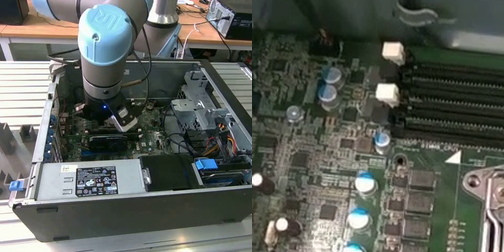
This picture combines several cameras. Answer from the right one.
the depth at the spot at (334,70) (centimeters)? ~21.3 cm
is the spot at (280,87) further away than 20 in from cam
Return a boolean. False
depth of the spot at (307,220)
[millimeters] ~198 mm
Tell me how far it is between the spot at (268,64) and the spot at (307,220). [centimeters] ~7.6 cm
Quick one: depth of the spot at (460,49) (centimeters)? ~22.3 cm
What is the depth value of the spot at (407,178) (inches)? ~7.9 in
